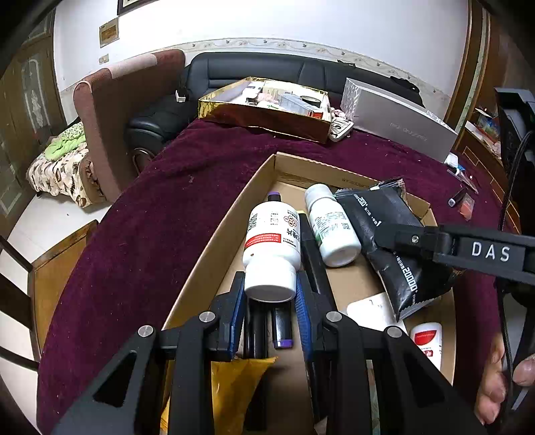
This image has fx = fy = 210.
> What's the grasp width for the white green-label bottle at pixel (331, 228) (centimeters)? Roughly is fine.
Approximately 3 centimeters
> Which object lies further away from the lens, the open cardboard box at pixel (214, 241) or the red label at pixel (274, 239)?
The open cardboard box
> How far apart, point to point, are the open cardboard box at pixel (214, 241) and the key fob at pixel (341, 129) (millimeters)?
Approximately 330 millimeters
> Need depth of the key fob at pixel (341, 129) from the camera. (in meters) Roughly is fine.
Approximately 0.34 meters
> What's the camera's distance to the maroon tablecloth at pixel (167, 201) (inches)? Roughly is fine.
Approximately 8 inches
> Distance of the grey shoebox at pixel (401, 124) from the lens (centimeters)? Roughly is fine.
Approximately 34 centimeters
